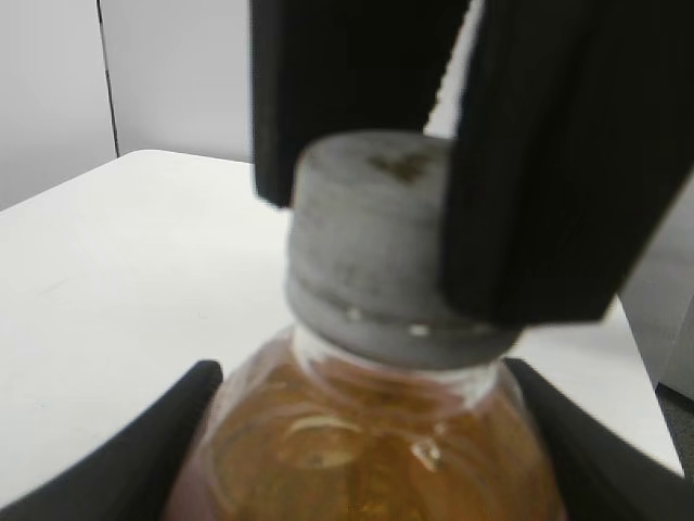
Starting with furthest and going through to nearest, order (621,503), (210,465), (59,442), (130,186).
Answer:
(130,186) → (59,442) → (210,465) → (621,503)

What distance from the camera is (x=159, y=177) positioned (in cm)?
65.1

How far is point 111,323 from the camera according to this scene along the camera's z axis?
37.3cm

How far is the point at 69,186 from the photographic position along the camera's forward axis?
1.980ft

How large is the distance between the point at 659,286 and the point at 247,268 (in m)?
0.511

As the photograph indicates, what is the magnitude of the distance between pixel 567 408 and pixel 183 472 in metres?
0.068

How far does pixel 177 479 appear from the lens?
9.2cm

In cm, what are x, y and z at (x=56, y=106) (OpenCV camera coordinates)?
(-36.4, -17.0, 67.6)

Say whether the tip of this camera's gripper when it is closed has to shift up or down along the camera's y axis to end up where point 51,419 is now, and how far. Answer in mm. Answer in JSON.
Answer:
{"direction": "down", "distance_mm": 59}

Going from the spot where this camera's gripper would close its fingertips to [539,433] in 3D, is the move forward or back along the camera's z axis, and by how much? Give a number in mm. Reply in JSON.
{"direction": "back", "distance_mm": 26}

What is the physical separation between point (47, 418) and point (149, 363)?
64mm

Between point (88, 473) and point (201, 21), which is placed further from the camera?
point (201, 21)

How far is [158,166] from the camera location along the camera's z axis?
2.259 ft

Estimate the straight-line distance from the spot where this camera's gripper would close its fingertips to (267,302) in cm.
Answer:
29.9

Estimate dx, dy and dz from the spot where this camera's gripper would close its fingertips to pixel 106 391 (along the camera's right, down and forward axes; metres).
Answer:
(-0.141, 0.050, 0.191)

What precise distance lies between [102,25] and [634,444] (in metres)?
0.753

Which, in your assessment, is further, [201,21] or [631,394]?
[201,21]

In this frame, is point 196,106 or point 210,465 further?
point 196,106

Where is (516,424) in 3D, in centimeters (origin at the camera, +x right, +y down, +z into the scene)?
(3.3, 3.5, 10.3)

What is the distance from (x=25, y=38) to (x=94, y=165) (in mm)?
194

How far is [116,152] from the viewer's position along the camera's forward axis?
794mm

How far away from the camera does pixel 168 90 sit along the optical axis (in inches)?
28.79

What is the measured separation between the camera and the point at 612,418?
314 mm

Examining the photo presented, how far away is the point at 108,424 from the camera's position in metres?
0.287

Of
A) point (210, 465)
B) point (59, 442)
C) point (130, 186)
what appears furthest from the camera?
point (130, 186)

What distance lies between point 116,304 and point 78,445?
0.457ft

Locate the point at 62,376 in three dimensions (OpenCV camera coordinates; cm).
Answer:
(-16.9, 7.9, 32.0)
